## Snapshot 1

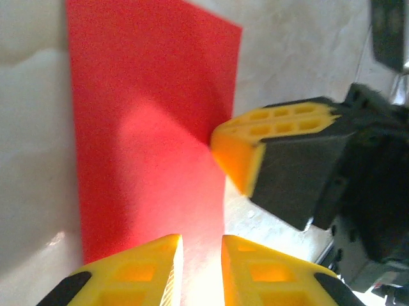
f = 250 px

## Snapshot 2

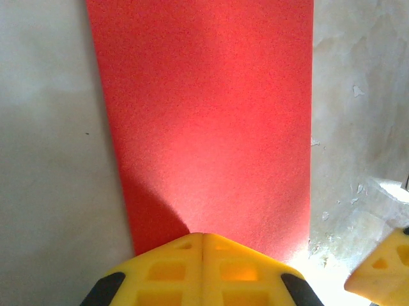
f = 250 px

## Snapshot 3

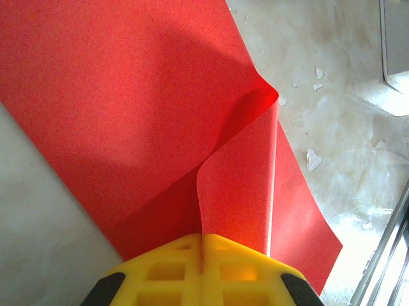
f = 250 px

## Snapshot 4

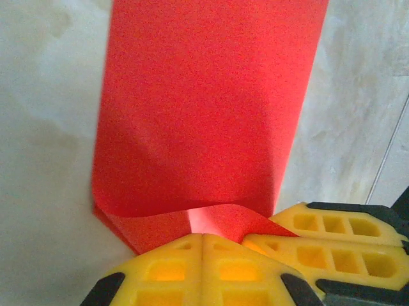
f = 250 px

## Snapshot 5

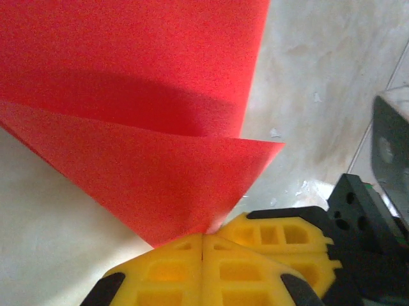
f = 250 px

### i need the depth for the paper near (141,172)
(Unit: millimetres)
about 81 mm

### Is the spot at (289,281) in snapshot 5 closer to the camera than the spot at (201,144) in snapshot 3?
yes

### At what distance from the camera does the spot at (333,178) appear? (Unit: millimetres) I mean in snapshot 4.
about 199 mm

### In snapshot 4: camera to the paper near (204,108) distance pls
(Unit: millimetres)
about 85 mm

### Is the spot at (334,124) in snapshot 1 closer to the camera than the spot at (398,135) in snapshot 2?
yes

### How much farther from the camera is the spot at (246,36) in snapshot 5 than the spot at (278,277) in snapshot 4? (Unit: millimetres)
41 mm

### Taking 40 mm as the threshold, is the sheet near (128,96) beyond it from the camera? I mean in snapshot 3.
yes

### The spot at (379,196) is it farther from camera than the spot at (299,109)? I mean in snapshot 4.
yes

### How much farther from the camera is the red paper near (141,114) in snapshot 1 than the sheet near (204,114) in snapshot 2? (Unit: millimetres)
29 mm

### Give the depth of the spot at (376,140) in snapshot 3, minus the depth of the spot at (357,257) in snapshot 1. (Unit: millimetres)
101 mm

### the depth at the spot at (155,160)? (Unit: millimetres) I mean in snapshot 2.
about 78 mm

